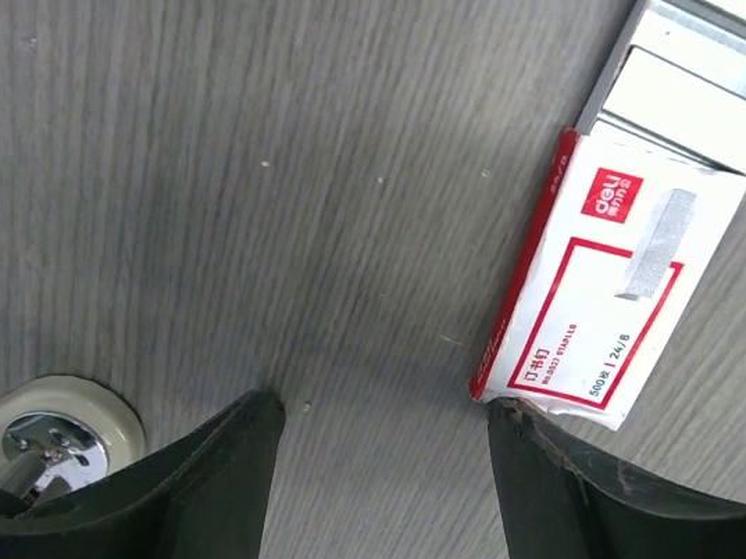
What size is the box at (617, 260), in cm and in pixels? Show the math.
True size ≈ 6.5 cm
Edge pixels: (562, 412), (657, 153)
Apparent size = √((657 − 562)² + (412 − 153)²) = 276 px
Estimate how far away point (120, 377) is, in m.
0.148
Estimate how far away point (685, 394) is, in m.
0.150
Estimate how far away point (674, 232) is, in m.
0.116
